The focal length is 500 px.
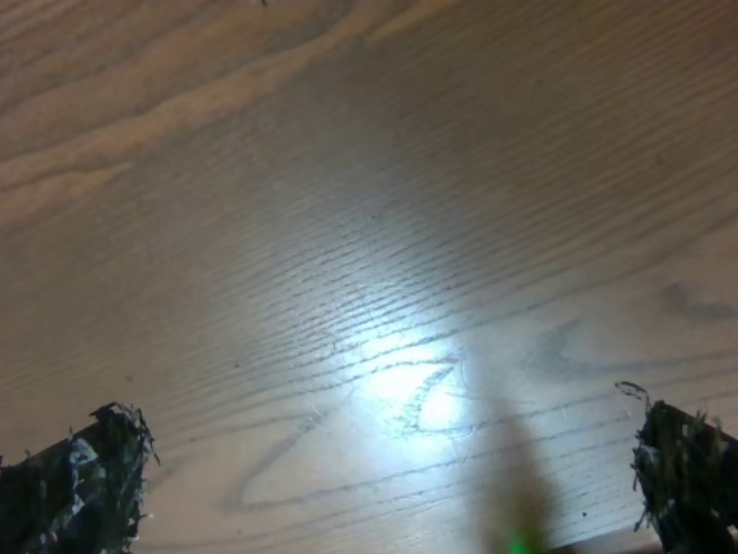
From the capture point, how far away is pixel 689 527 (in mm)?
80

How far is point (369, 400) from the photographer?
12.29 inches

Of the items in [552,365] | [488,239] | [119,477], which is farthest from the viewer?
[552,365]

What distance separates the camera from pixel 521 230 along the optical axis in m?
0.267

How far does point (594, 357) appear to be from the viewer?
0.291 metres

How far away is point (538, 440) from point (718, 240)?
0.156 metres

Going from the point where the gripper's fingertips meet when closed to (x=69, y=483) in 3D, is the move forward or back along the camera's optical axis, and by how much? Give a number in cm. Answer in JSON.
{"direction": "back", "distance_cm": 1.8}

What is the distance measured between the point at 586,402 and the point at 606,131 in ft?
0.525

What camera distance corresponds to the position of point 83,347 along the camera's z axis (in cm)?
31.2

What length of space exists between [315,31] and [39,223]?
0.190 meters

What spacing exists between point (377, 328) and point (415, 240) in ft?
0.190

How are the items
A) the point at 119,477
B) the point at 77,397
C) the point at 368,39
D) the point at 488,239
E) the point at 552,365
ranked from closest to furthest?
the point at 119,477
the point at 368,39
the point at 488,239
the point at 552,365
the point at 77,397

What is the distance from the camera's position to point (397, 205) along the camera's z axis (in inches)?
10.53

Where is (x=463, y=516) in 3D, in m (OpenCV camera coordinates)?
(0.065, 0.164, 0.340)

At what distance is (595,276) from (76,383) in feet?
1.066

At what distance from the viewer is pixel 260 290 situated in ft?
0.953

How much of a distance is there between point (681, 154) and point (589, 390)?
14.2 centimetres

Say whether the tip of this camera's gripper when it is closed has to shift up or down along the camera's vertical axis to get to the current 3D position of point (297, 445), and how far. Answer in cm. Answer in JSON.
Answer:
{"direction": "down", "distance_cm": 7.6}

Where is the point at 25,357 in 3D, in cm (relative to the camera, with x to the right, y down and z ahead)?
(-21.7, 5.1, 31.7)

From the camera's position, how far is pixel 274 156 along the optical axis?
263 mm

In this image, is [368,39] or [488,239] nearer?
[368,39]

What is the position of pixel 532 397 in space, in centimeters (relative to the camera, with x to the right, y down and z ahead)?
(10.0, 7.4, 30.3)

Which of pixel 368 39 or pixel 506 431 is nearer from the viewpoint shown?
pixel 368 39

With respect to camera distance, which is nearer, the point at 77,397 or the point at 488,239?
the point at 488,239

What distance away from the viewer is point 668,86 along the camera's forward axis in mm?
237

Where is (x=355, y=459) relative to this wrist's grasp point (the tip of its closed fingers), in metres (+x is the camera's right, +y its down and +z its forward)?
(-0.010, 0.086, 0.234)

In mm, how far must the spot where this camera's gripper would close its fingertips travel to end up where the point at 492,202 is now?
195
